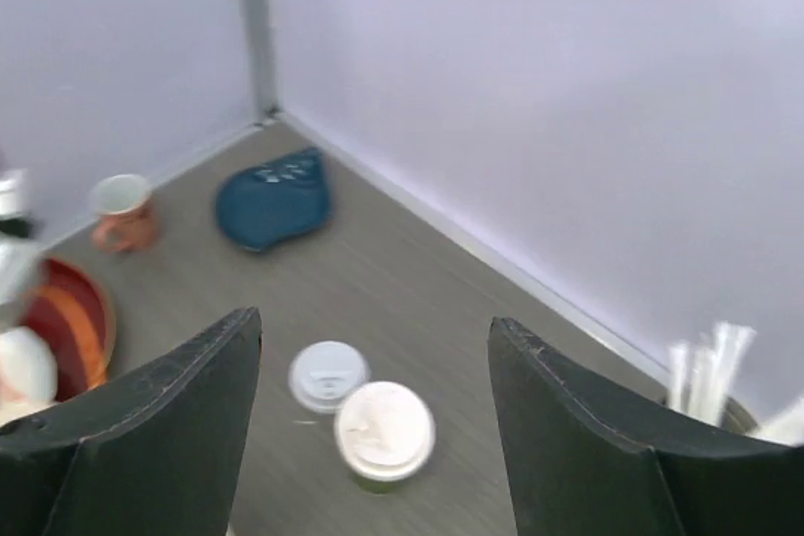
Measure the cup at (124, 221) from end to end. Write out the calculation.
Actual size ≈ 9.8 cm
Endpoints: (123, 175), (126, 250)
Apparent size = √((126 - 123)² + (250 - 175)²) = 75 px
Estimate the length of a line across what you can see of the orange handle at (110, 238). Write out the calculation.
Actual size ≈ 4.7 cm
Endpoints: (100, 221), (118, 252)
Apparent size = √((118 - 100)² + (252 - 221)²) = 36 px
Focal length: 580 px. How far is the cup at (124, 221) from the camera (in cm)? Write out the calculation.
Distance from the camera = focal length · actual size / apparent size = 580 · 9.8 / 75 = 75.8 cm
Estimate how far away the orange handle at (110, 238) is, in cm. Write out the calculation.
Distance from the camera = focal length · actual size / apparent size = 580 · 4.7 / 36 = 75.7 cm
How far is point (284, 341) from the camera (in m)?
0.702
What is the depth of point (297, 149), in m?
0.931
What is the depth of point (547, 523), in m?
0.097
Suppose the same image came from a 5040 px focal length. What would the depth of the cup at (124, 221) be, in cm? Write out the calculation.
Distance from the camera = focal length · actual size / apparent size = 5040 · 9.8 / 75 = 658.6 cm
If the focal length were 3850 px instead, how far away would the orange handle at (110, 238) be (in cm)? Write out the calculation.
Distance from the camera = focal length · actual size / apparent size = 3850 · 4.7 / 36 = 502.6 cm
